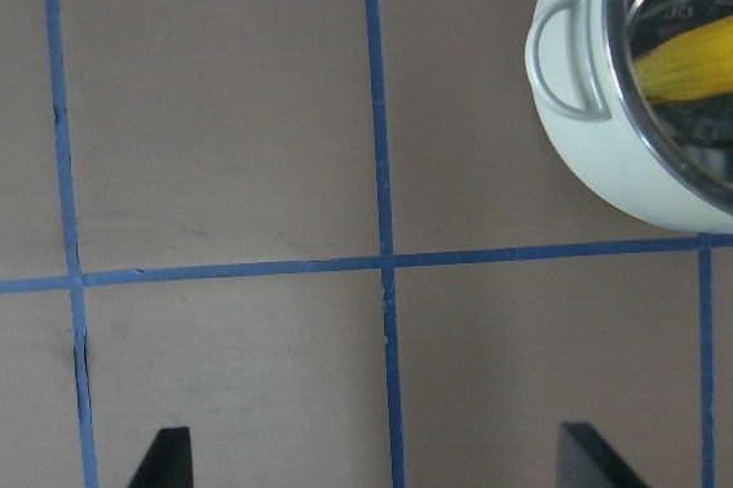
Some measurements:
- shift to point the gripper at the corn near [688, 67]: 8.2 inches to the right; 5.1 inches up
